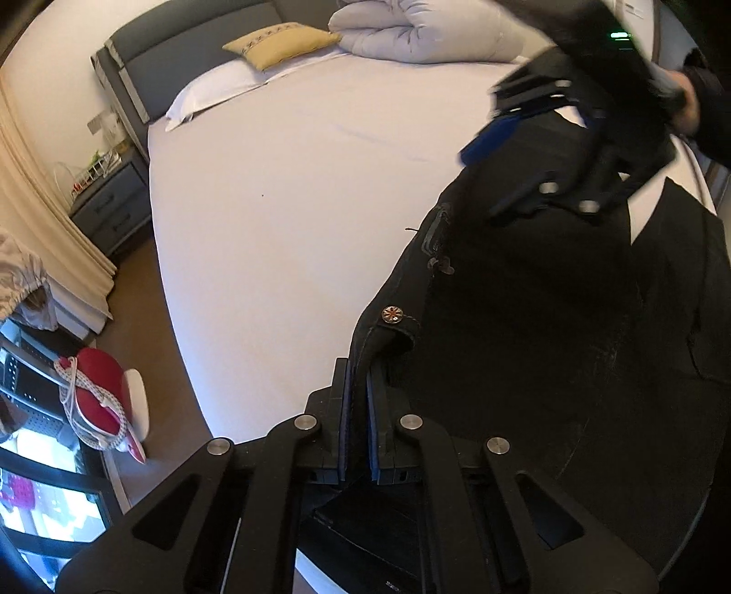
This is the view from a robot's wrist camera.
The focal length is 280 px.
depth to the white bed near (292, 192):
334 mm.
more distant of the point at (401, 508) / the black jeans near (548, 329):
The black jeans near (548, 329).
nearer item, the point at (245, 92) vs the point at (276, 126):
The point at (276, 126).
